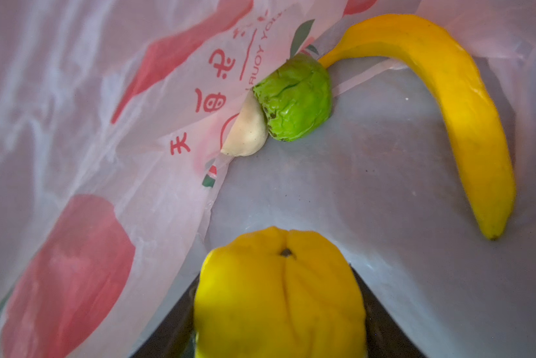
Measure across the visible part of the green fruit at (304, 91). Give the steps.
True size ~ 7.0 cm
Edges: (266, 122), (328, 73)
Size in pixels = sqrt((328 - 266)**2 + (122 - 73)**2) = 79 px
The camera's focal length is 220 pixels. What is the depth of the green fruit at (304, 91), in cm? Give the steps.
Depth = focal length * true size / size in pixels = 220 * 7.0 / 79 = 19.5 cm
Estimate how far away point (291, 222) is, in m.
0.20
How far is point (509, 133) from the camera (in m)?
0.15
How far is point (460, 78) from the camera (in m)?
0.14
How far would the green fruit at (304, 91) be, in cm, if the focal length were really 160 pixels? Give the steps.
Depth = focal length * true size / size in pixels = 160 * 7.0 / 79 = 14.2 cm
